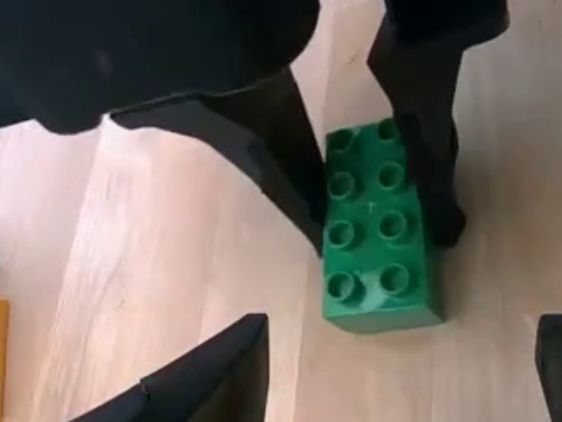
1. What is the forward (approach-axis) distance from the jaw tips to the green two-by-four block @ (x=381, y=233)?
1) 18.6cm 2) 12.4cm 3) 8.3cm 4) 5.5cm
4
